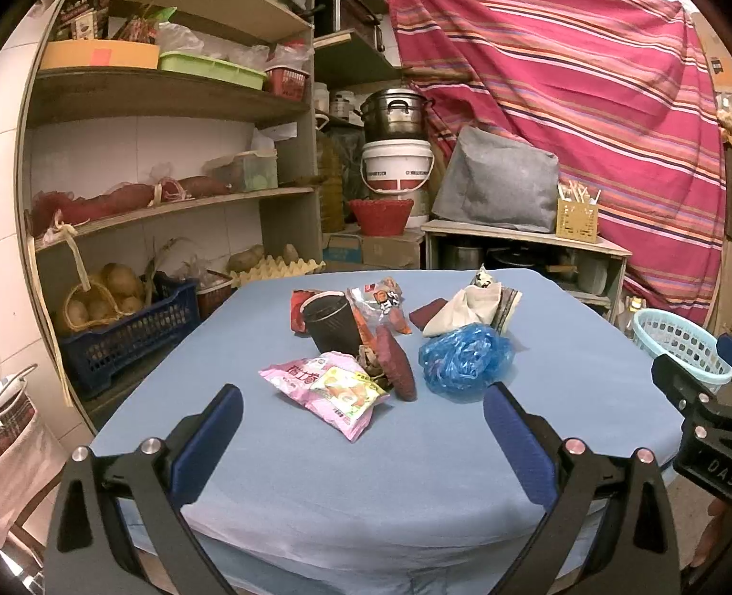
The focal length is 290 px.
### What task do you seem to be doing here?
I seem to be about to handle or sort the items gathered on the table, though nothing is in my grippers yet.

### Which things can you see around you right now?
I can see a table, plastic packets, a crumpled blue bag, a black container, shelves, baskets, buckets, a pot, an egg tray and a striped cloth.

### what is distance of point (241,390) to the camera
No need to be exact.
Somewhere near 12 in.

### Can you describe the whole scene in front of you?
I see a table with a blue cover and a cluster of packets, bags and a black cup-like container on it. Behind it are shelves holding baskets, boxes and produce, along with stacked pots and buckets. A striped cloth hangs at the back right, and black grippers show at the edges of the view.

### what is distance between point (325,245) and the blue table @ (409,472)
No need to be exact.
Around 36 in, point to point.

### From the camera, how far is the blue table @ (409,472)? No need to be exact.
Looks like 8 in.

